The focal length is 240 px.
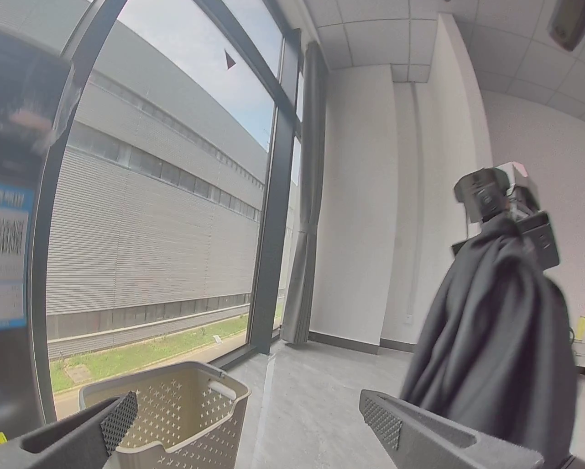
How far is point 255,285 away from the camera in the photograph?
1562 mm

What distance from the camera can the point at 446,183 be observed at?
220.7 centimetres

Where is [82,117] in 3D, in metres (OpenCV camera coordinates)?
(-0.585, -0.380, 0.502)

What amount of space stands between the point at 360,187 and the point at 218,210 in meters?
1.526

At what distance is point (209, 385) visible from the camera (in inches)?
20.12

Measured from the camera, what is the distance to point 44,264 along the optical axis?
310 mm

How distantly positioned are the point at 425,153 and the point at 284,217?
1.724 meters

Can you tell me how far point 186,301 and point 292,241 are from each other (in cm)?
123.4

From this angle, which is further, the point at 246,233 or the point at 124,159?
the point at 246,233

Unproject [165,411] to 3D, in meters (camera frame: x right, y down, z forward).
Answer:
(-0.309, 0.447, 0.440)

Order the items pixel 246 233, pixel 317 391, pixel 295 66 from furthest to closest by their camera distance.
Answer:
pixel 295 66 → pixel 246 233 → pixel 317 391

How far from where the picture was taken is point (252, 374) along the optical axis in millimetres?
1092

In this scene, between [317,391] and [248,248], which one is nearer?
[317,391]

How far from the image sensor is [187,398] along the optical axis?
0.497m

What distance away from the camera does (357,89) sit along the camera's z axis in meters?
2.460

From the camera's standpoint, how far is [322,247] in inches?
88.84

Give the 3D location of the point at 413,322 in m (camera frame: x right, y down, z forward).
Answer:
(1.199, 0.801, 2.124)

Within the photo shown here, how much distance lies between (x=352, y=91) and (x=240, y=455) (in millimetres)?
3063

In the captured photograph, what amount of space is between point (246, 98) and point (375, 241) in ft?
5.121

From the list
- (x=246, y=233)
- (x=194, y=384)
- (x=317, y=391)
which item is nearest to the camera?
(x=194, y=384)

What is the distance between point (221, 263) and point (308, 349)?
108.1 cm

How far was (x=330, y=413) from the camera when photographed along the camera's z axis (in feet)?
2.772

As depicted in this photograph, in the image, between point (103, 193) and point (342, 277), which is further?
point (342, 277)
